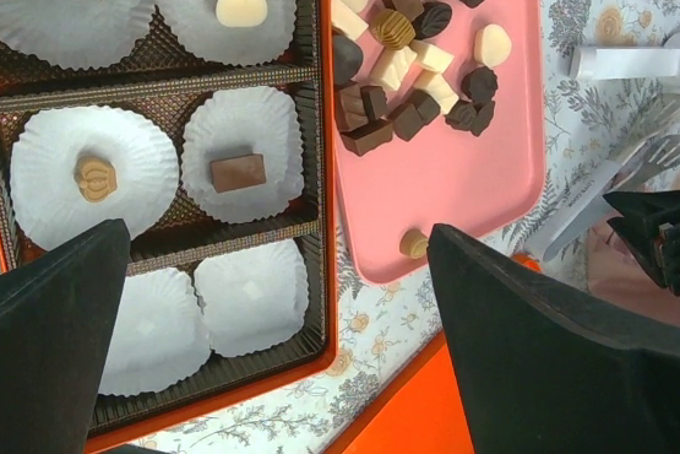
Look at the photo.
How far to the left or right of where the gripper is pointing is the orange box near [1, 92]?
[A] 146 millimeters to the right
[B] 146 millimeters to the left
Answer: B
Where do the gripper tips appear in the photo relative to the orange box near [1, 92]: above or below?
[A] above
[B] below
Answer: B
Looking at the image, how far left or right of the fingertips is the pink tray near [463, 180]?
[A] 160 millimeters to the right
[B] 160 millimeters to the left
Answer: A
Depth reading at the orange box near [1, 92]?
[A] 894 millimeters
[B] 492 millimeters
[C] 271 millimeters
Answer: C
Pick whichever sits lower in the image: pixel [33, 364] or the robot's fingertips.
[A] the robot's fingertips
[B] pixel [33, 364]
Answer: B
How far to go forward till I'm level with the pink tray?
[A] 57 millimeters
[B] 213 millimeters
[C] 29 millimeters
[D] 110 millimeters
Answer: B
